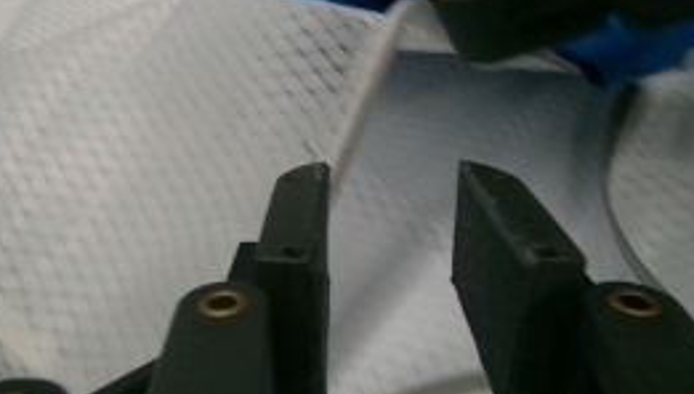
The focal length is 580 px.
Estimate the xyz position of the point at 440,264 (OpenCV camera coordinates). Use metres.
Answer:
(0.031, 0.023, 0.196)

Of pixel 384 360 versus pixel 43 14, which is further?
pixel 43 14

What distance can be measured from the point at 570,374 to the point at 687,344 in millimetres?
16

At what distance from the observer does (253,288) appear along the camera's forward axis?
7.5 cm

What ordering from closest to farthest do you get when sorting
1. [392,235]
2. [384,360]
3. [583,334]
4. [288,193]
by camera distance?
[583,334], [288,193], [384,360], [392,235]

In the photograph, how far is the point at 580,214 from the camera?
208 mm

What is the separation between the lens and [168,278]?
7.58 inches

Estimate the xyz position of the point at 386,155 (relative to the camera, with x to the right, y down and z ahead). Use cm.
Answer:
(1.5, -1.6, 22.3)

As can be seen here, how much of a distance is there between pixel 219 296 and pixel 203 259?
0.127 metres

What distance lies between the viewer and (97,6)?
27.6 centimetres

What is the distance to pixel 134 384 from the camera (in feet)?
0.230

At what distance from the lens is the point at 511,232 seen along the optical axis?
0.081 metres

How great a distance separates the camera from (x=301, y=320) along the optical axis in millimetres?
77

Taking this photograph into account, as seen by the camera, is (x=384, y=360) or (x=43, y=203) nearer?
(x=384, y=360)

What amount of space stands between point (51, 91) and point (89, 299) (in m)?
0.098

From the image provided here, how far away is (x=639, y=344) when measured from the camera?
0.064 meters

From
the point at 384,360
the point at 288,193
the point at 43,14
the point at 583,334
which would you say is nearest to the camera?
the point at 583,334

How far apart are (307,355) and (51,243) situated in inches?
6.08

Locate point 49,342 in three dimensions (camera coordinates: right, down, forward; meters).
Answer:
(-0.093, 0.045, 0.178)

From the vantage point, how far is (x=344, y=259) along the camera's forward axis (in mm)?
196

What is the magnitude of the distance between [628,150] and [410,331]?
115 millimetres

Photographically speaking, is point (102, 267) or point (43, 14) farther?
point (43, 14)

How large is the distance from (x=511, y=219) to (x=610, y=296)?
0.058 feet
